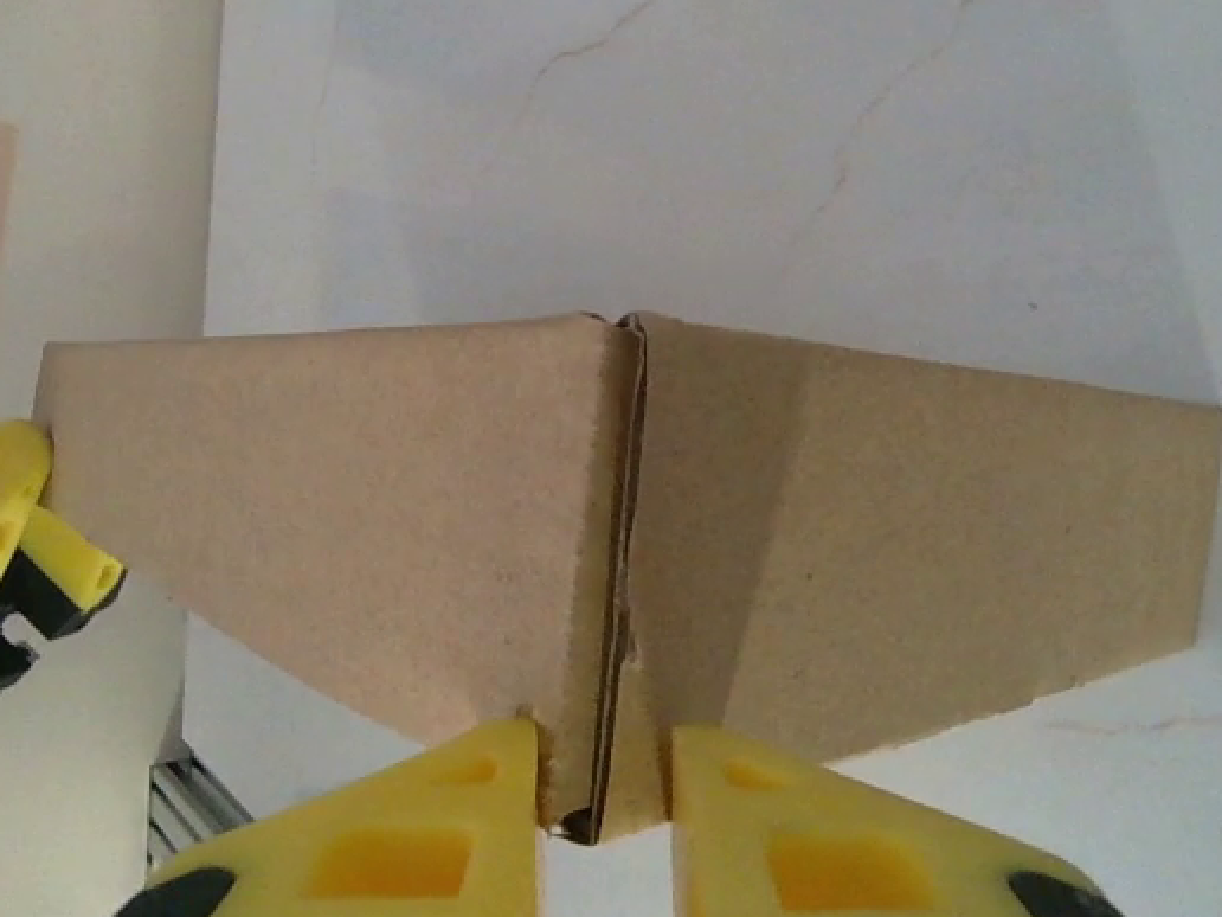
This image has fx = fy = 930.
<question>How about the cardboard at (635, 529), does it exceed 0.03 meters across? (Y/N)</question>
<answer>Y.</answer>
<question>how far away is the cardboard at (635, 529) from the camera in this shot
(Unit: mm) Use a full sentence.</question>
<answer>Seen from the camera, the cardboard at (635, 529) lies at a depth of 86 millimeters.</answer>
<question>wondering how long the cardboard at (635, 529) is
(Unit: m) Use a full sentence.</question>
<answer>Along its longest axis, the cardboard at (635, 529) measures 0.196 meters.</answer>
